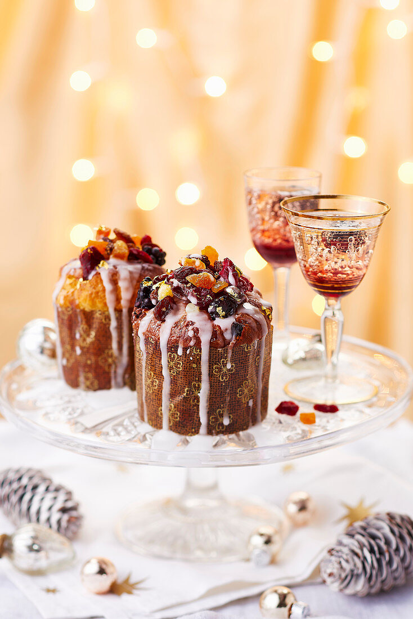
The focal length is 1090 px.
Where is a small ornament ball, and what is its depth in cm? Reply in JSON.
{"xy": [264, 545], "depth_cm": 71.2}
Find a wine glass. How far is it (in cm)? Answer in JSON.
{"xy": [333, 278], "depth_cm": 67.6}
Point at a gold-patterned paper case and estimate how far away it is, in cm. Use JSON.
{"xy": [189, 385], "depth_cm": 65.1}
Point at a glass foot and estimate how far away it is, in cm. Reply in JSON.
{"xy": [197, 526], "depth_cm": 75.9}
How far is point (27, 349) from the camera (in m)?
0.74
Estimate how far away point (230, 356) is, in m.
0.65
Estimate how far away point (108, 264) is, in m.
0.70
